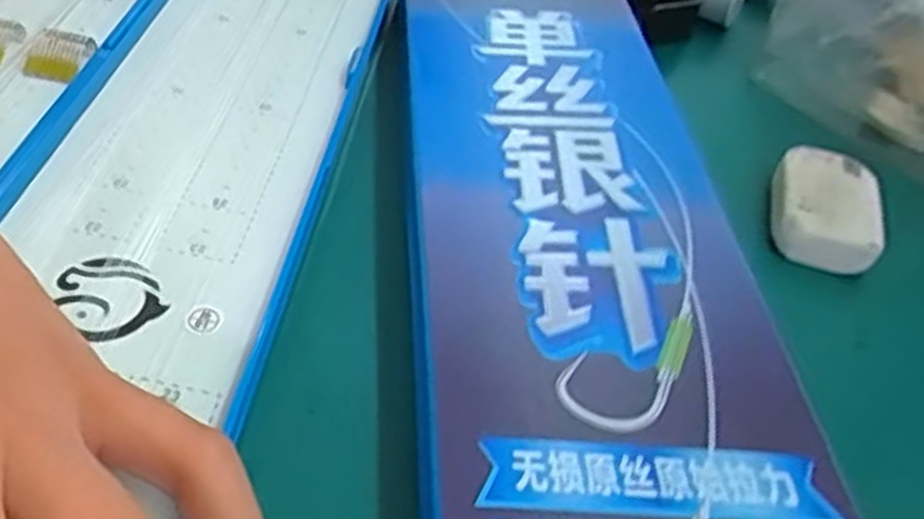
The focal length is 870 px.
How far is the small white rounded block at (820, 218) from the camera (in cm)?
28.1
